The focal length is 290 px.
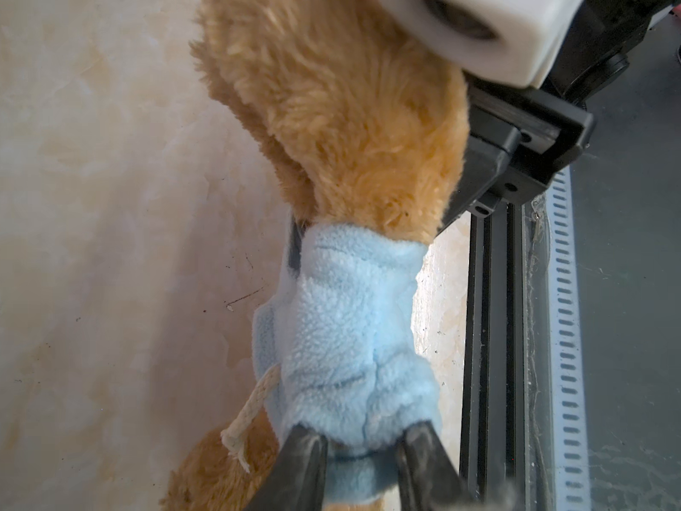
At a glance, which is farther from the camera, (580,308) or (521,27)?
(580,308)

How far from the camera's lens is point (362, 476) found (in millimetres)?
81

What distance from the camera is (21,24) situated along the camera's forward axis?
31.1cm

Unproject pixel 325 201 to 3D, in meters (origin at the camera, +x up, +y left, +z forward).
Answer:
(0.015, 0.004, 0.084)

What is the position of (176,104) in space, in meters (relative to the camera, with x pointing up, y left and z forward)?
(0.151, 0.174, 0.310)

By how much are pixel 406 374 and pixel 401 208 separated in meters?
0.04

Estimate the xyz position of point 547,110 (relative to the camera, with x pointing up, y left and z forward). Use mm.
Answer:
(50, -77, 99)

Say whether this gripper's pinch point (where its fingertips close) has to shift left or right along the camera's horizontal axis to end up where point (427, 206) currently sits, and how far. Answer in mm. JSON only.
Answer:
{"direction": "right", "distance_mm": 20}

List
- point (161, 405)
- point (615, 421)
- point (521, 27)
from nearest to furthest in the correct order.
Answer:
point (521, 27) < point (161, 405) < point (615, 421)

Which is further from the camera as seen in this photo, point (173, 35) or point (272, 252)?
point (173, 35)

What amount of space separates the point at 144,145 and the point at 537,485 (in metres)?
0.49

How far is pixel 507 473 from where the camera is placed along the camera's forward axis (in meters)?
0.27

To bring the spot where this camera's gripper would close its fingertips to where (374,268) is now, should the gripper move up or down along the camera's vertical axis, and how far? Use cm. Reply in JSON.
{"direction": "up", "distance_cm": 4.3}

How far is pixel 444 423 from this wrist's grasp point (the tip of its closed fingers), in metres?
0.22

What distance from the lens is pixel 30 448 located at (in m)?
0.24

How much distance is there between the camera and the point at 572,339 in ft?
0.98

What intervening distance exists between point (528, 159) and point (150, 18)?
42.5 cm

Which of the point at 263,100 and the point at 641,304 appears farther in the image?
the point at 641,304

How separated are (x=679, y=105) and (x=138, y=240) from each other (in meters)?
0.75

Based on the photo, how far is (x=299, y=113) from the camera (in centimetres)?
7.0

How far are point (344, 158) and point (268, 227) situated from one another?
0.756ft

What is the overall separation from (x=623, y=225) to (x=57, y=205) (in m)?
0.62

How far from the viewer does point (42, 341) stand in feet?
0.83

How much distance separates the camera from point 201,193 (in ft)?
0.96

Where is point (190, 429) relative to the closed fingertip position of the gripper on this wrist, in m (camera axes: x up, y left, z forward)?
(-0.086, 0.128, 0.154)

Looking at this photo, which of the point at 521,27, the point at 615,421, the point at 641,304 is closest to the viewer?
the point at 521,27

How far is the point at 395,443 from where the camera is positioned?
79 millimetres
